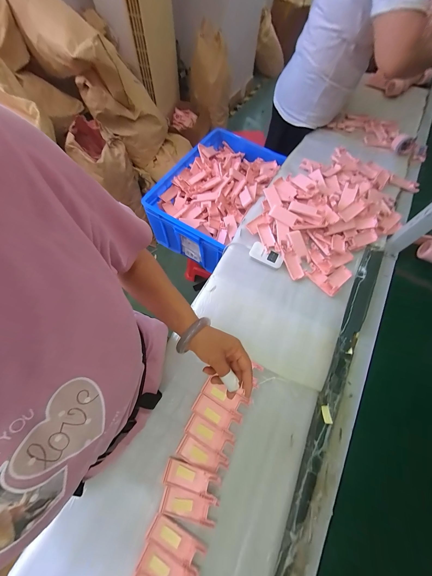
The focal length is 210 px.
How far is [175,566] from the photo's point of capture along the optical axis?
14.04 inches

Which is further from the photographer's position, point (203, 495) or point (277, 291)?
point (277, 291)

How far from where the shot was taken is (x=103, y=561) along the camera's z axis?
0.37m

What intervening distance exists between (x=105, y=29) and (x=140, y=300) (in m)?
1.74

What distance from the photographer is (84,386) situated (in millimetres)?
207

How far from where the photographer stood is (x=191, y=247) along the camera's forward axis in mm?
854

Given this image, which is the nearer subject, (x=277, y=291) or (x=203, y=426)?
(x=203, y=426)

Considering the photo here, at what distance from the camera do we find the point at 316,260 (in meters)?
0.62

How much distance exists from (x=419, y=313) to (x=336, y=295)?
0.23 meters

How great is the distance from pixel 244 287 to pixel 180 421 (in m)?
0.34

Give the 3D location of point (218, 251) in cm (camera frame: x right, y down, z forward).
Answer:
(0.8, -12.6, 73.0)

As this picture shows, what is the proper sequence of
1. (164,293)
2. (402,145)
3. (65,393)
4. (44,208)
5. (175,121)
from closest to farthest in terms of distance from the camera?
(44,208)
(65,393)
(164,293)
(402,145)
(175,121)

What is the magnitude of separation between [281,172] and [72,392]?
84.1 cm

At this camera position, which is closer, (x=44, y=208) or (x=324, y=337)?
(x=44, y=208)

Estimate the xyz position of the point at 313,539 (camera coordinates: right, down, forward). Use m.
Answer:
(0.172, 0.443, 0.378)

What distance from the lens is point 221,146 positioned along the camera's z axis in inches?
37.71

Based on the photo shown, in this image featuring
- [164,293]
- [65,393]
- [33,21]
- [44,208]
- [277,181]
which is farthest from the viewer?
[33,21]

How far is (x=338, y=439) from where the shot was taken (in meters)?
0.45

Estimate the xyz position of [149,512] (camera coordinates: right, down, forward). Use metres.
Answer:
(-0.119, 0.405, 0.388)

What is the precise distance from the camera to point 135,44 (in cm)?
124.4

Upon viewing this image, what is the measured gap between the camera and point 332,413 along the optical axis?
18.36 inches

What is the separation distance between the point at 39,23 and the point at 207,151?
2.804 ft

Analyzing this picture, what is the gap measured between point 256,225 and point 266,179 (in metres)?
0.29
